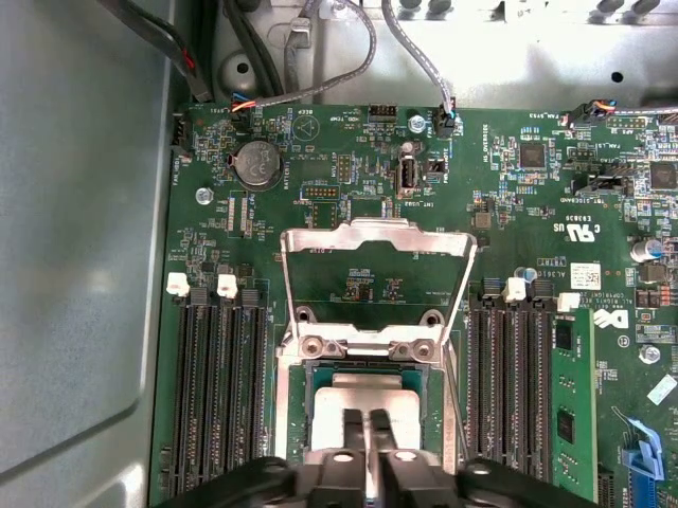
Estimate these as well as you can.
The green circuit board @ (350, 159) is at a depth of 19 cm.
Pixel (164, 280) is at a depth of 18 cm.
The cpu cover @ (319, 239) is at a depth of 13 cm.
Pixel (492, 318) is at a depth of 18 cm.
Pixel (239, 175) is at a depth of 18 cm.
